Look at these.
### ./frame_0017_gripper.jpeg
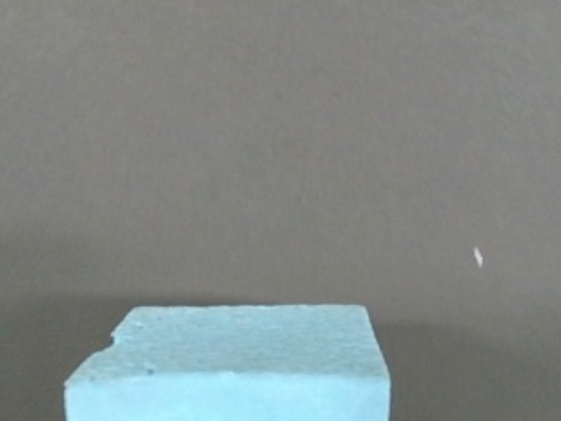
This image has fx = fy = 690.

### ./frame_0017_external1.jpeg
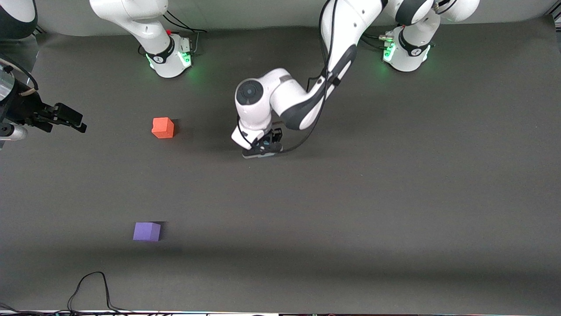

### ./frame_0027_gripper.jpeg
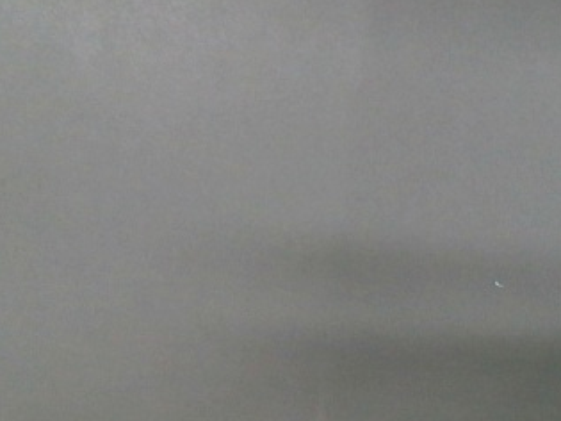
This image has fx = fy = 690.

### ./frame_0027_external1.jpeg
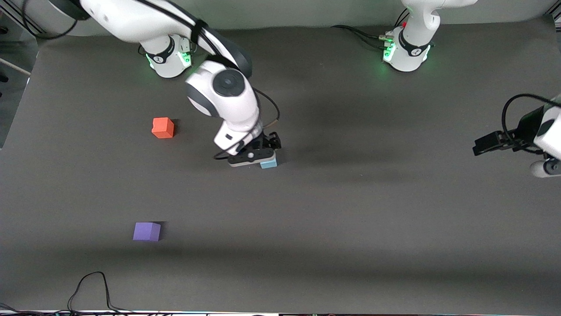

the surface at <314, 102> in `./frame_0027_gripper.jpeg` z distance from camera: 54.0 centimeters.
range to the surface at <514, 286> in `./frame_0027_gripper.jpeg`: 57.0 centimeters.
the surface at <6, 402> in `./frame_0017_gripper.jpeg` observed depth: 23.5 centimeters.
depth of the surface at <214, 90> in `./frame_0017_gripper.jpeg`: 22.6 centimeters.
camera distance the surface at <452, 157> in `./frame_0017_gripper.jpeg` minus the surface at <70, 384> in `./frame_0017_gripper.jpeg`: 11.3 centimeters.
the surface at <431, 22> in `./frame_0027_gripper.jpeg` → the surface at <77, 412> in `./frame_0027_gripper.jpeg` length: 43.1 centimeters.
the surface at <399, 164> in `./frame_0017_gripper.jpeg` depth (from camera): 23.0 centimeters.
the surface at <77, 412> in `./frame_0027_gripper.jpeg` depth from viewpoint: 58.3 centimeters.
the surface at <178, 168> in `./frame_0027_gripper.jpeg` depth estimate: 54.7 centimeters.
